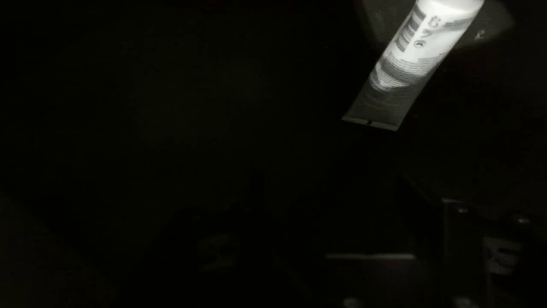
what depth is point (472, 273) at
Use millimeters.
Looks like 79 mm.
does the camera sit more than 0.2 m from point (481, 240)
Nope.
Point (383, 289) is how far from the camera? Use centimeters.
I'd say 8.4 cm.
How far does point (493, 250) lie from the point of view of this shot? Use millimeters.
90 mm or so.
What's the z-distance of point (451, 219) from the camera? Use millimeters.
I'd estimate 124 mm.
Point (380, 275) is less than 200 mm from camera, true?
Yep.
